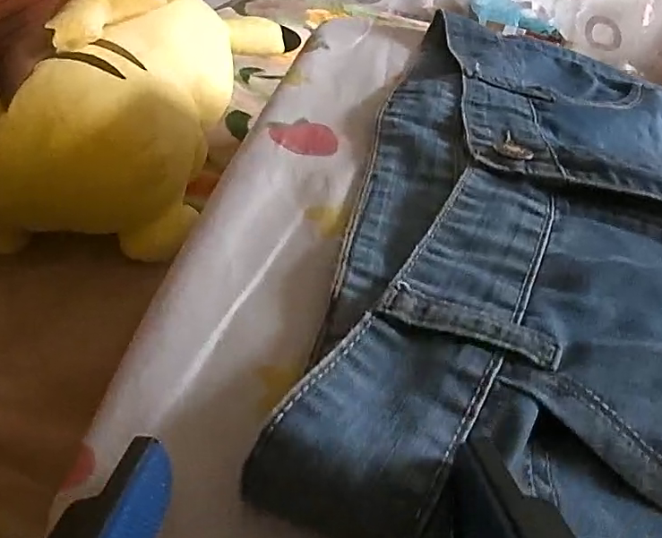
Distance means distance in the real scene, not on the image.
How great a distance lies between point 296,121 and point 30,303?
0.337m

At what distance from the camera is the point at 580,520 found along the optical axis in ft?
0.375

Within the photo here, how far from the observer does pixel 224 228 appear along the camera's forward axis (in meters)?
0.193

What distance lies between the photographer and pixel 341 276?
0.577ft

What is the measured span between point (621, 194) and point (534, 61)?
18.4cm

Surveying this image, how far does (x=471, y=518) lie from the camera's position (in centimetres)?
9.0

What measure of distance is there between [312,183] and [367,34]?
0.718 feet

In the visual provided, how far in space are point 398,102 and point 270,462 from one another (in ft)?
0.701

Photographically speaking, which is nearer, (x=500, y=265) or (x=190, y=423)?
(x=190, y=423)

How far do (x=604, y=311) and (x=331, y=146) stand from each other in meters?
0.139

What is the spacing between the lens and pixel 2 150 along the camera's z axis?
1.242ft

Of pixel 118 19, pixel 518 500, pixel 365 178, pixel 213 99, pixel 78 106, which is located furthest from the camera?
pixel 213 99

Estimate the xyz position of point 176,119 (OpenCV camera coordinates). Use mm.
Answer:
(-140, -138, 478)

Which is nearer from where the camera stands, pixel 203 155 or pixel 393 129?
pixel 393 129

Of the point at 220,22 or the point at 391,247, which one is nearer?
the point at 391,247

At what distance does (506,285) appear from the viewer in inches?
6.87

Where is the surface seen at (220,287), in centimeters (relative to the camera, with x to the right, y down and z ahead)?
(-3.5, 0.6, 17.2)

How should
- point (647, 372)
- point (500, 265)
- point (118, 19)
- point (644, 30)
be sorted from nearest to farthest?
point (647, 372), point (500, 265), point (118, 19), point (644, 30)

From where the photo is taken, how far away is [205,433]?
13.4 cm

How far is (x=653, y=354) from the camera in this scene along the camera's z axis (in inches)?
6.09

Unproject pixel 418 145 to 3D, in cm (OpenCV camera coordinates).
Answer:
(4.0, -5.7, 24.6)

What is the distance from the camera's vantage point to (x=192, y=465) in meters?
0.126

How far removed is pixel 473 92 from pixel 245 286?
0.188m
